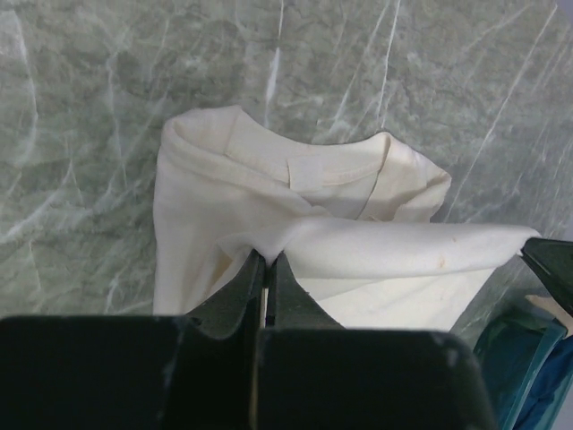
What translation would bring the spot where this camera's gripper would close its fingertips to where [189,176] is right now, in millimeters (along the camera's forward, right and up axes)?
(50, -48, 41)

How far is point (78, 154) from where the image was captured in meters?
0.172

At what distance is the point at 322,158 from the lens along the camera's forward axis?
0.830ft

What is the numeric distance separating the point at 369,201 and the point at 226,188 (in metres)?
0.129

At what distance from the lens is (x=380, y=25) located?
251 millimetres

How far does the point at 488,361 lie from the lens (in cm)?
51.3

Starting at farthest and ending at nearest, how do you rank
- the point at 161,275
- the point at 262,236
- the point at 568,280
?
1. the point at 568,280
2. the point at 161,275
3. the point at 262,236

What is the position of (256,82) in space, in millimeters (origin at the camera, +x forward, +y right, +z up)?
(212, -17, 82)

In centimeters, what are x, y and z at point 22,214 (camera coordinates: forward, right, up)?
(16.7, -12.7, 0.1)

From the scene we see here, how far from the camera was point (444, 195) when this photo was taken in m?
0.328

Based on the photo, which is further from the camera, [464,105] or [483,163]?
[483,163]

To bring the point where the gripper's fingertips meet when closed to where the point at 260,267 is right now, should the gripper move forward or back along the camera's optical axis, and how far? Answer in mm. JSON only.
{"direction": "back", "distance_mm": 28}

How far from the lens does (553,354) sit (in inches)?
18.98

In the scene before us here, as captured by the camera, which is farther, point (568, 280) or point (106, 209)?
point (568, 280)

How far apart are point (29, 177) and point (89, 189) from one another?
2.6 centimetres

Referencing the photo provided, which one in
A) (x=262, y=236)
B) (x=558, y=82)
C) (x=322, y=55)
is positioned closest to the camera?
(x=262, y=236)

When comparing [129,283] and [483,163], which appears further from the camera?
[483,163]

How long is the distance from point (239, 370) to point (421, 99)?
29.8 centimetres

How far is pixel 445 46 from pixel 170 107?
0.239 m

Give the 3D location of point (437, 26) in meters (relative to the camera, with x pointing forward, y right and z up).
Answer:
(0.282, 0.124, 0.155)

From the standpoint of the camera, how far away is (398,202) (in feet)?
0.985

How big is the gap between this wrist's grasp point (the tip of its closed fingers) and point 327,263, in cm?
2.9

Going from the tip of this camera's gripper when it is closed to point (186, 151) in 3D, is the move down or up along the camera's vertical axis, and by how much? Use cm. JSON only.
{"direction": "up", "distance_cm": 5.4}

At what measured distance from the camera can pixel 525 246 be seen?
273 mm

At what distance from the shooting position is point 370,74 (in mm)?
259

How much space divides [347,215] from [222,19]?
0.533ft

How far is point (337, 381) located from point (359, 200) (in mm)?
260
